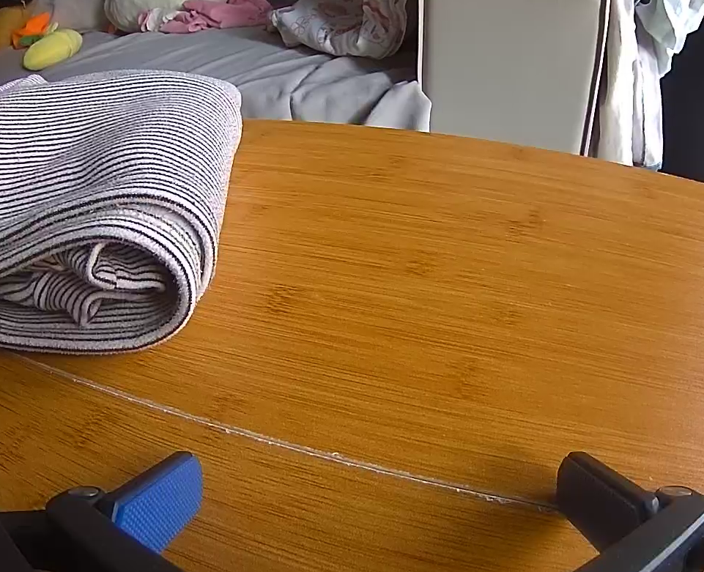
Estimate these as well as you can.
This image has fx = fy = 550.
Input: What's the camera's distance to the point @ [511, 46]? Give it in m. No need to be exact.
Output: Roughly 0.62 m.
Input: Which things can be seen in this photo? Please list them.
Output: A folded striped cloth, a wooden surface, two gripper fingers, and a grey-covered bed with assorted fabrics and soft items are in view.
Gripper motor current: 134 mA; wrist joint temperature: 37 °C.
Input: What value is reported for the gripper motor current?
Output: 134 mA.
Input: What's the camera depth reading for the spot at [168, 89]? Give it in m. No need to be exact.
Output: Roughly 0.25 m.
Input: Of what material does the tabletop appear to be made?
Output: Wood or bamboo.
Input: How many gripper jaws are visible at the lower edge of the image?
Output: Two jaws.
